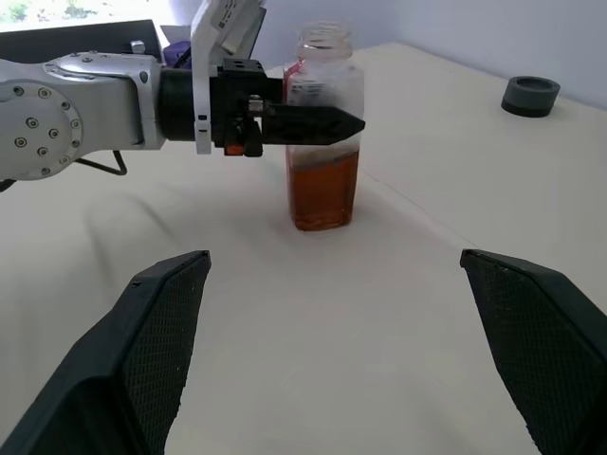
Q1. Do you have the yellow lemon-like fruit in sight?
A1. no

Q2. Has the reddish-brown drink got more than 600 millimeters of space between it and the camera?
A2. no

